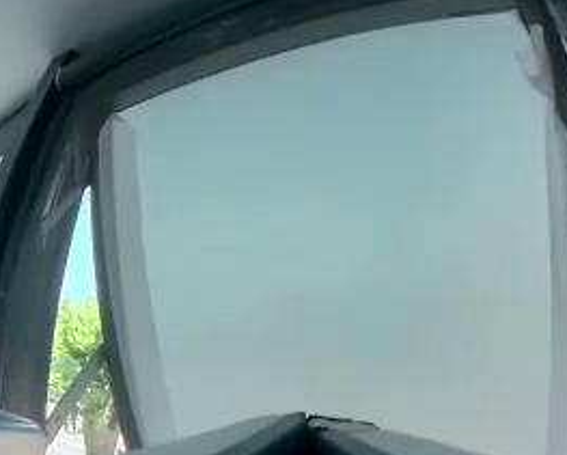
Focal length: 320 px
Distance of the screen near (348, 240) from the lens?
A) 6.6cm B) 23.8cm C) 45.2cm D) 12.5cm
C
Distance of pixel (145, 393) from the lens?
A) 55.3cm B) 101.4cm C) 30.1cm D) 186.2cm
A
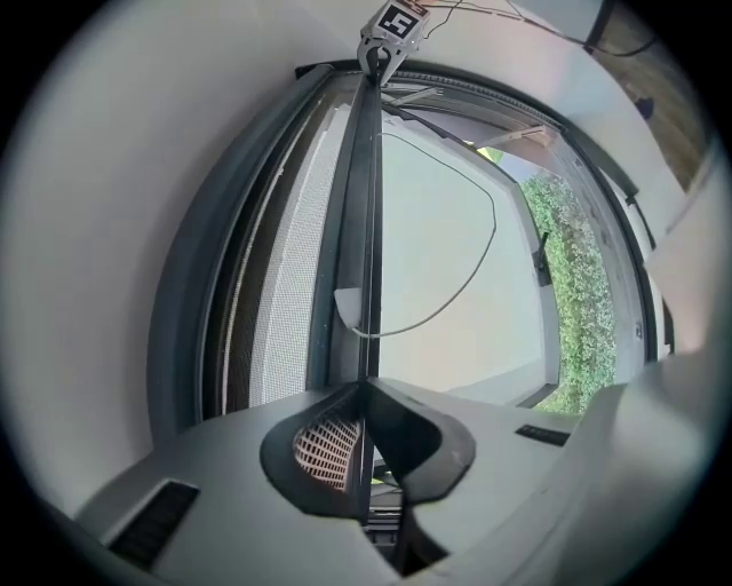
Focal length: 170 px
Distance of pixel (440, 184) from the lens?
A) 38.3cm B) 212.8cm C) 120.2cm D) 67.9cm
A
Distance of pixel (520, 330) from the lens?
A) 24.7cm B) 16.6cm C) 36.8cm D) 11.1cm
C
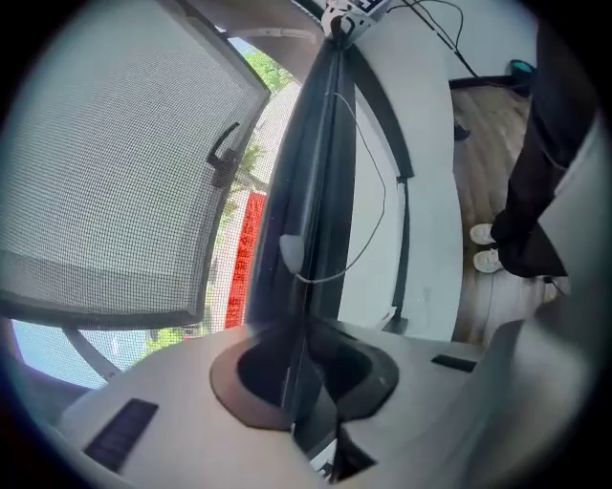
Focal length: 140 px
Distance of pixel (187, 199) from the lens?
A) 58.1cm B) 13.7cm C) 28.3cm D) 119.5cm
C
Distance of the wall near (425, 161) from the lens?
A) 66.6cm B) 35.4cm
A
